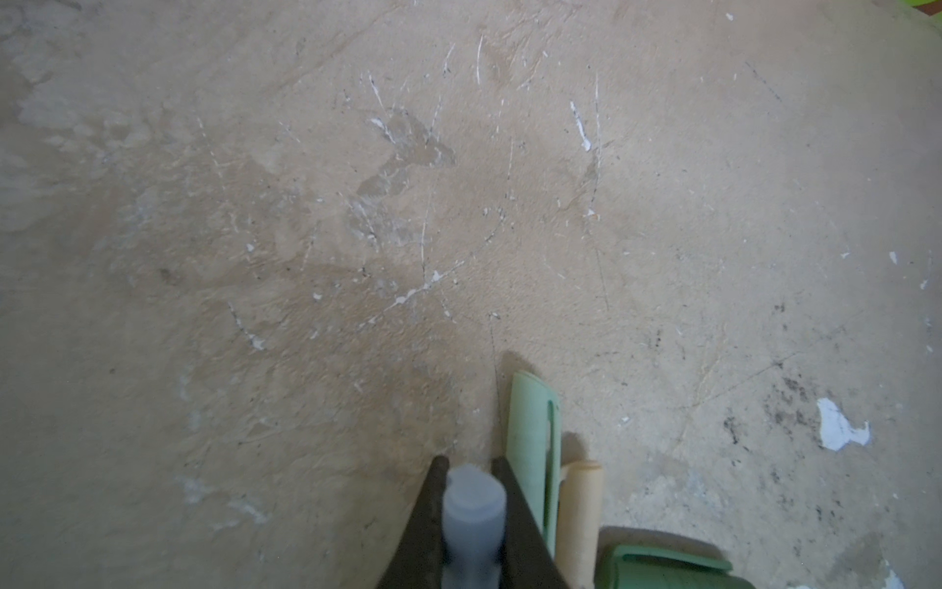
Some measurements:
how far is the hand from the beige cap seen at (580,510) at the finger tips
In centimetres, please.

From the fingertips, the distance to the beige cap seen at (580,510) comes to 4.3 centimetres.

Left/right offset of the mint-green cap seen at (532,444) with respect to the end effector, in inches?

Taken left-right from the claw, the mint-green cap seen at (532,444) is located 0.9 inches right.

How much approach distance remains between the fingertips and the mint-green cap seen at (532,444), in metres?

The mint-green cap seen at (532,444) lies ahead of the gripper tips, along the gripper axis, by 0.014 metres.

